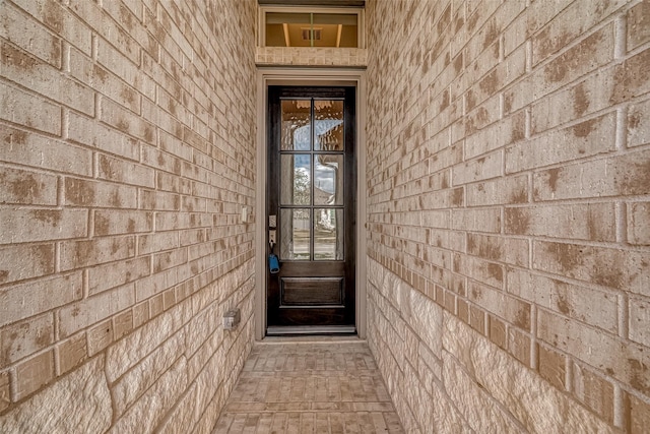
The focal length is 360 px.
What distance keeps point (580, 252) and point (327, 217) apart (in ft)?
9.07

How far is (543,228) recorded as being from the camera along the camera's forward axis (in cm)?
76

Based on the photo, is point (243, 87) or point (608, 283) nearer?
point (608, 283)

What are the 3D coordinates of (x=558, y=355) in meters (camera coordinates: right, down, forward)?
(0.48, 0.28, 0.72)

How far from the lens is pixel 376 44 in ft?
8.82

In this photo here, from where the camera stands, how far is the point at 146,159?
3.65 feet

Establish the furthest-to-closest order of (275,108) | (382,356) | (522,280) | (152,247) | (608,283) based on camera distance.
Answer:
(275,108)
(382,356)
(152,247)
(522,280)
(608,283)

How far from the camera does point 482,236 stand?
1015mm

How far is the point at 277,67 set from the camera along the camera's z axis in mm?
3117

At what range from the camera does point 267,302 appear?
333 centimetres

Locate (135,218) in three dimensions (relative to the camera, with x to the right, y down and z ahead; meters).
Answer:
(-0.56, 0.00, 1.05)

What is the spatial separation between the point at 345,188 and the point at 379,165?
867 mm

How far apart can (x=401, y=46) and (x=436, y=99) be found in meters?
0.72

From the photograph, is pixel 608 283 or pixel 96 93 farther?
pixel 96 93

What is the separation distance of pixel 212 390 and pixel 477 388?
4.39ft

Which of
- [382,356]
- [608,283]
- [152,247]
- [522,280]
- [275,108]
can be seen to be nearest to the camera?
[608,283]

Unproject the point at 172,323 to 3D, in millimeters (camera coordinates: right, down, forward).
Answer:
(-558, 389, 1296)

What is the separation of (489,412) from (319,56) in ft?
9.55

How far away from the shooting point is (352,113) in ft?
11.0

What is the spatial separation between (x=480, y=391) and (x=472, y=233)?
46 centimetres

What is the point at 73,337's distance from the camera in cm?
79

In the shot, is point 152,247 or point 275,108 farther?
point 275,108

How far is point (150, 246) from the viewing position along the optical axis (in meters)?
1.14
